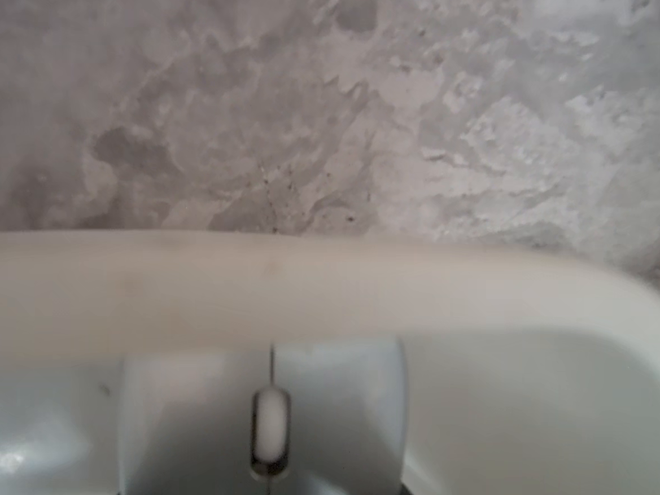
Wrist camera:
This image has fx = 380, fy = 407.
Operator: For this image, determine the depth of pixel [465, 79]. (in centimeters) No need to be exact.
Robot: Close to 10 centimeters.
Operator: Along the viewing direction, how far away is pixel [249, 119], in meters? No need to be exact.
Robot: The camera is 0.08 meters from pixel [249, 119].
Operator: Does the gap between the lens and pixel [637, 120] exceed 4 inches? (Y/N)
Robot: Y
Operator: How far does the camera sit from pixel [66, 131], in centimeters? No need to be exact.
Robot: It's about 7 centimeters away.
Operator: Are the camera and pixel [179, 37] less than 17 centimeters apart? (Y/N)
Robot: Y
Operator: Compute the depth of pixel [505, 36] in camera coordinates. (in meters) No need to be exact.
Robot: 0.11 meters, roughly.
